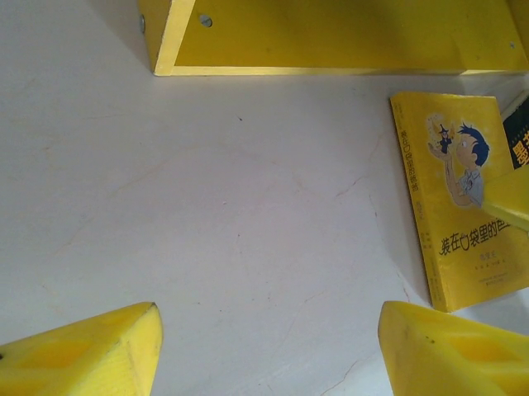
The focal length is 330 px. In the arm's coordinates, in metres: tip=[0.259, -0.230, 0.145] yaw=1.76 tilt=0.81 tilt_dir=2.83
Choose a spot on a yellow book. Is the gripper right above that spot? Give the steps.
Yellow book: at (459, 206)
Spot straight below the gripper: (178, 296)
Error right in the picture ~ 0.264 m
Error up in the picture ~ 0.077 m
Picture right, in the arm's axes = (cos(yaw), sin(yaw)) = (cos(1.76), sin(1.76)) = (-0.188, 0.982)
Picture up, in the arm's axes = (-sin(yaw), cos(yaw)) = (-0.982, -0.188)
Move = error right * picture right + error up * picture up = 0.264 * (-0.188, 0.982) + 0.077 * (-0.982, -0.188) = (-0.125, 0.245) m
New position = tip + move = (0.259, -0.230) + (-0.125, 0.245) = (0.134, 0.015) m
Length of the move = sqrt((-0.125)**2 + 0.245**2) = 0.275 m
Lined up (within 0.02 m)? 0.275 >= 0.02, so no
